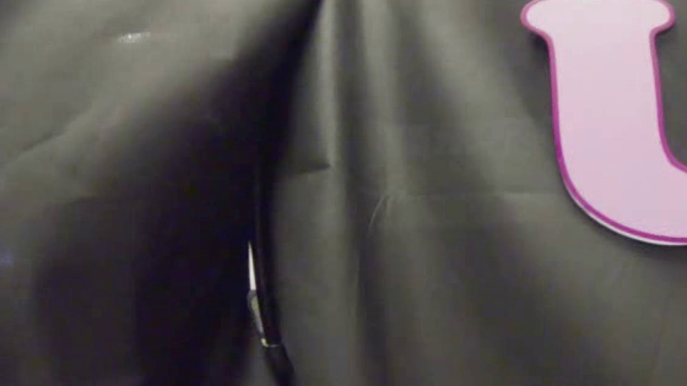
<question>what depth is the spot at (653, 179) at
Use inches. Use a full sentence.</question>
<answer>In camera coordinates, the spot at (653, 179) has a depth of 9.8 in.</answer>
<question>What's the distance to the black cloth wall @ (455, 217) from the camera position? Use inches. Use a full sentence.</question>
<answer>The distance from the camera to the black cloth wall @ (455, 217) is 12.9 in.</answer>
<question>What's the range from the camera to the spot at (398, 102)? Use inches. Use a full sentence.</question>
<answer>The depth of the spot at (398, 102) is 14.4 in.</answer>
